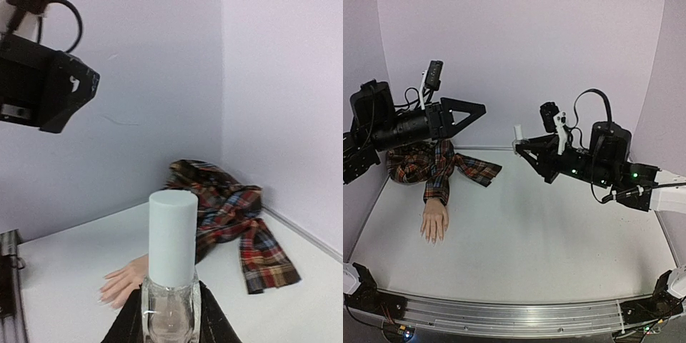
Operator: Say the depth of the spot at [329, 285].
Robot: about 44.3 centimetres
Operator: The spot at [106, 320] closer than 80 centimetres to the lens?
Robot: yes
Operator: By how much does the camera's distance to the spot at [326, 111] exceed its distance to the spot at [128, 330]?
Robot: about 43.8 centimetres
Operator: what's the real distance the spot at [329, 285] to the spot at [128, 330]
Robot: about 57.7 centimetres
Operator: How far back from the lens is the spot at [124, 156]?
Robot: about 71.6 centimetres
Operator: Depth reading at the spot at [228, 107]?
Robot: about 81.3 centimetres
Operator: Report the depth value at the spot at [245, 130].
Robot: about 76.5 centimetres
